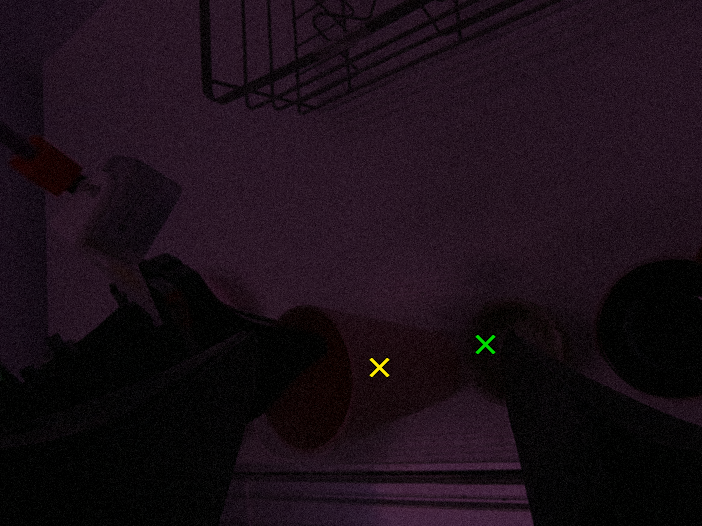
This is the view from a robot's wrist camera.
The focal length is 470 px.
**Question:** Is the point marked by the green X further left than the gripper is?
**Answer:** No.

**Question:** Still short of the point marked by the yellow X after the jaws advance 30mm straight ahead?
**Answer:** Yes.

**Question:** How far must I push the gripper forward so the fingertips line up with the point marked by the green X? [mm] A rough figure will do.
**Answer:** 110mm.

